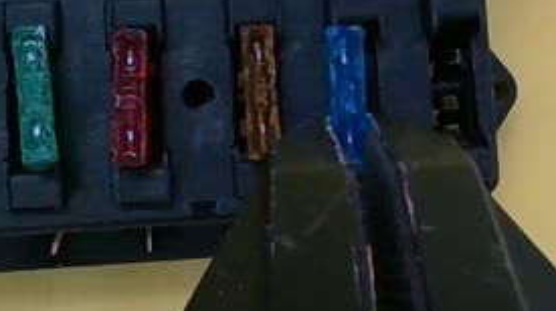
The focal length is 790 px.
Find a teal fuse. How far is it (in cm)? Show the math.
Position in the image: (35, 110)
Opposite edges: (28, 26), (40, 169)
Span in pixels = √((40 − 28)² + (169 − 26)²) = 144 px
Physical span ≈ 2.1 cm
Depth = focal length × physical span ÷ span in pixels = 790 × 2.1 ÷ 144 = 11.5 cm
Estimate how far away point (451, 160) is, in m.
0.078
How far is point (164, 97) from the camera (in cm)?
11.9
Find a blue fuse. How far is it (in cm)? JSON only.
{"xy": [346, 41], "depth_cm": 11.4}
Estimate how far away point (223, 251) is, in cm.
7.1
